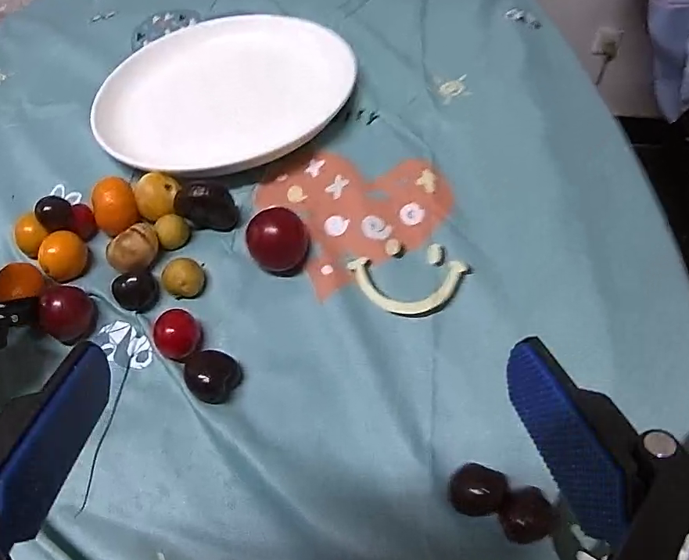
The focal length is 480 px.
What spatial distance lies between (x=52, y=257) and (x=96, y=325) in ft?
0.20

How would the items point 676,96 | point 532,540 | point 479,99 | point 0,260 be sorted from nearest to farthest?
point 532,540 → point 0,260 → point 479,99 → point 676,96

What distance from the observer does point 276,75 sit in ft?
1.48

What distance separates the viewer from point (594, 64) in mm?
1225

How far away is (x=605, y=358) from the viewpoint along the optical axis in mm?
274

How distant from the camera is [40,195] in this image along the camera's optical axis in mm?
379

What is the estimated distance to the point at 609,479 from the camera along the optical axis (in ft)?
0.24

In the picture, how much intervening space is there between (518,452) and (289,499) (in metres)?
0.13

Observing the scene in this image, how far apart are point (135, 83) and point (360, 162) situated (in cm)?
26.7

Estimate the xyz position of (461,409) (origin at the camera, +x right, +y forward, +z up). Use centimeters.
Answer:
(6.8, 26.9, -7.7)

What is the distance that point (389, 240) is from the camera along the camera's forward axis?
337 millimetres

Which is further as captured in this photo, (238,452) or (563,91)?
(563,91)

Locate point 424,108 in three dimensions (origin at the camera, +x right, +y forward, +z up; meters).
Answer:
(0.073, 0.409, 0.152)

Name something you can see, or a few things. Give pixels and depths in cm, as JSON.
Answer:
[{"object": "empty white oval plate", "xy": [130, 88], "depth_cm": 44.0}]

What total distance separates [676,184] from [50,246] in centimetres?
135.5

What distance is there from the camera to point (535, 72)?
433 mm

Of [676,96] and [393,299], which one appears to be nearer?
[393,299]

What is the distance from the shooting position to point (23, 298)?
279mm
